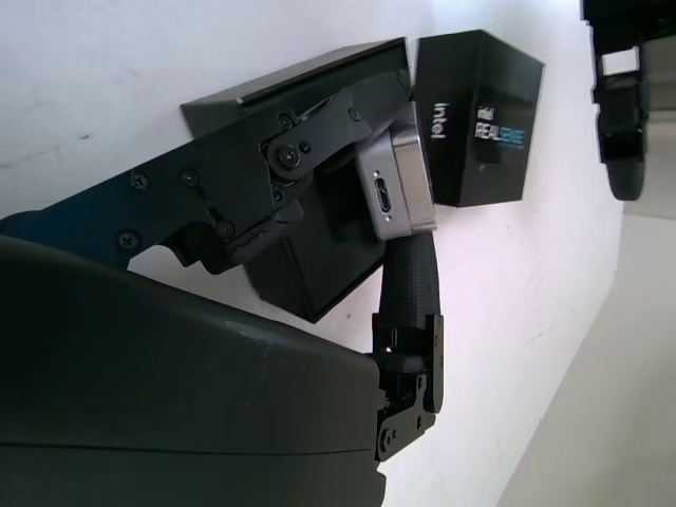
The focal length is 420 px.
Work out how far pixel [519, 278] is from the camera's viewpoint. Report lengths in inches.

Roughly 17.0 inches.

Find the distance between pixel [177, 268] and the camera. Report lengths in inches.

Roughly 6.2 inches.

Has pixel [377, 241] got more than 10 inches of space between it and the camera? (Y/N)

N.

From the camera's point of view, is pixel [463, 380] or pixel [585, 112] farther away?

Pixel [585, 112].

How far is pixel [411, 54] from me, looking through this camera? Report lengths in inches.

Roughly 9.0 inches.

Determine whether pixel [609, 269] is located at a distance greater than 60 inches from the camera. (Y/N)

N.

